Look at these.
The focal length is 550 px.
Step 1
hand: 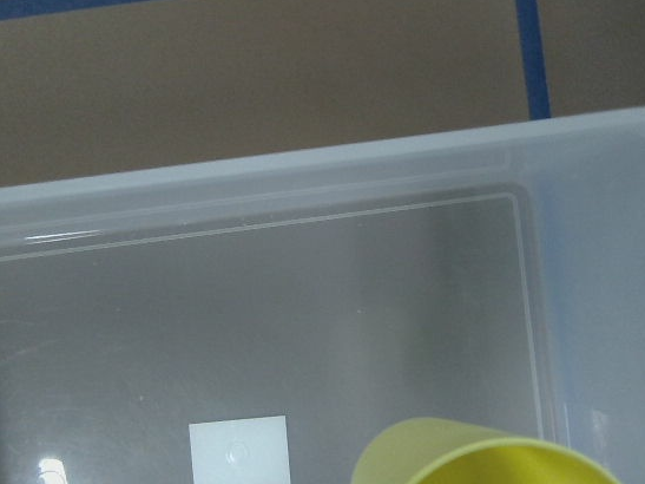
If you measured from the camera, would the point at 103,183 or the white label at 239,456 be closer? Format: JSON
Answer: {"answer": "point at 103,183"}
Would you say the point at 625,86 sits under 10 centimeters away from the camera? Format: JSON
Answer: {"answer": false}
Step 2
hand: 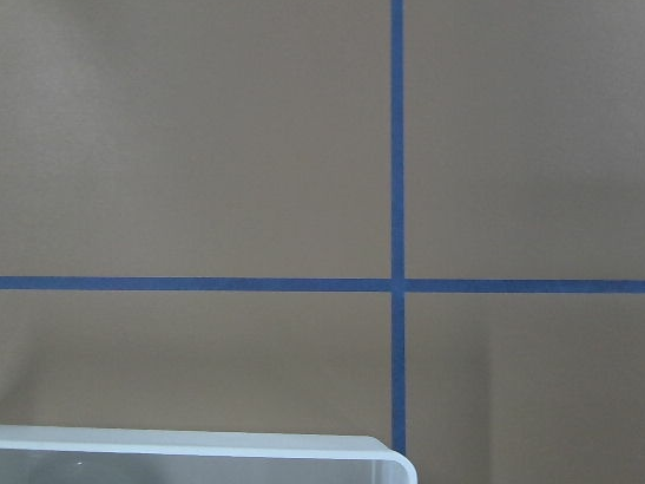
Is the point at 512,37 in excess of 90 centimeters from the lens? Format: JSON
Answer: {"answer": false}
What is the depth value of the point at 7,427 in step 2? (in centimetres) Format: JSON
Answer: {"answer_cm": 37.4}
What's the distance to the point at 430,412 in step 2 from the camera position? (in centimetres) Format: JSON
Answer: {"answer_cm": 39.2}
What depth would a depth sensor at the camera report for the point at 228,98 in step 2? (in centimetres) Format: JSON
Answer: {"answer_cm": 43.7}
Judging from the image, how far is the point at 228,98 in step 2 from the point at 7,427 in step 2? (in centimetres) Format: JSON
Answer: {"answer_cm": 28.9}
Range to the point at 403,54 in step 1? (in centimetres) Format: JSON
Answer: {"answer_cm": 25.8}
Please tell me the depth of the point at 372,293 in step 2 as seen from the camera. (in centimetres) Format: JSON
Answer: {"answer_cm": 40.7}
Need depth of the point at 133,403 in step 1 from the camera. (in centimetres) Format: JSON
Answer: {"answer_cm": 25.3}
